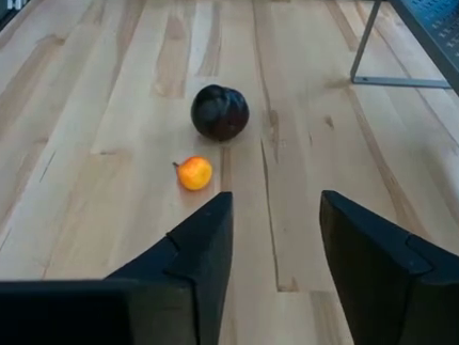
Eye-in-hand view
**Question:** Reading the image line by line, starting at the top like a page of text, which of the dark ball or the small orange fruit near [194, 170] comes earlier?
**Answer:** the dark ball

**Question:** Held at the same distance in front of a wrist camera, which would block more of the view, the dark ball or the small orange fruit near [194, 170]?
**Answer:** the dark ball

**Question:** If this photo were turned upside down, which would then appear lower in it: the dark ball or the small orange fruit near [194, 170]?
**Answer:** the dark ball

